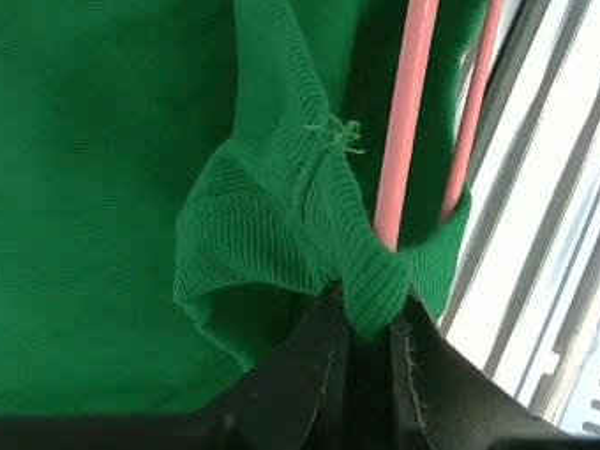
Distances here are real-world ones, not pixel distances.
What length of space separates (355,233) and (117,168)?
0.442 feet

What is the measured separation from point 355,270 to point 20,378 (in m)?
0.167

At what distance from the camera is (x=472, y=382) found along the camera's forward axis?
9.0 cm

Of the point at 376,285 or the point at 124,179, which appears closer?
the point at 376,285

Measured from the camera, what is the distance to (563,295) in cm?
30.9

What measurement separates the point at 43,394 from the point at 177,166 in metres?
0.090

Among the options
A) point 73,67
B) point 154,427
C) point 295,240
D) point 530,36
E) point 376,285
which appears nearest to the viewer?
point 154,427

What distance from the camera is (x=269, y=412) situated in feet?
0.267

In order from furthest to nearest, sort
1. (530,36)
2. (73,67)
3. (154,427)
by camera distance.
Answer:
(530,36)
(73,67)
(154,427)

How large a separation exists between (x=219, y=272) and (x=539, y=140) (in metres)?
0.188

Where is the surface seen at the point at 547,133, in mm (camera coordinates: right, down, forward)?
(112, -41, 302)

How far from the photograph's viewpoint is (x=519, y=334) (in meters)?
0.306

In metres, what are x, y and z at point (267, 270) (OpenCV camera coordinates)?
(-0.007, 0.010, 0.158)

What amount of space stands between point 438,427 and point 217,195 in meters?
0.106

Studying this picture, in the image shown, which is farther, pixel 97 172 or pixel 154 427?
pixel 97 172

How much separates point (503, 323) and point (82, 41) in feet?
0.678

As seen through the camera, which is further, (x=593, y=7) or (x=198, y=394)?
(x=593, y=7)

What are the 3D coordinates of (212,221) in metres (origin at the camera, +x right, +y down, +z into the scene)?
(-0.021, -0.001, 0.170)

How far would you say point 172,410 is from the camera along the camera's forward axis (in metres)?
0.242

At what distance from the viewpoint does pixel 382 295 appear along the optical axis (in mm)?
118

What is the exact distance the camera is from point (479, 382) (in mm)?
90

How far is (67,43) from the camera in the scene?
0.227 meters

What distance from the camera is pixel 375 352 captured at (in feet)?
0.381
